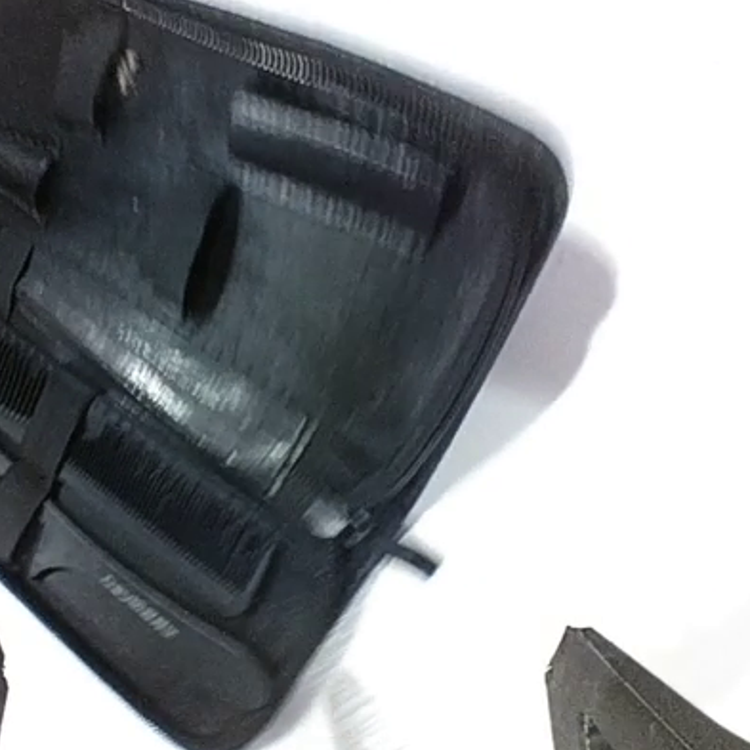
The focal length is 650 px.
Query: Pushed sideways the short way to the frame's border, which border does the case seen at (226, 262) hit, left or right?
Result: left
Query: If the image were rotated by two quarter turns, would the black comb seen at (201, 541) sit on the left or right?
Result: right
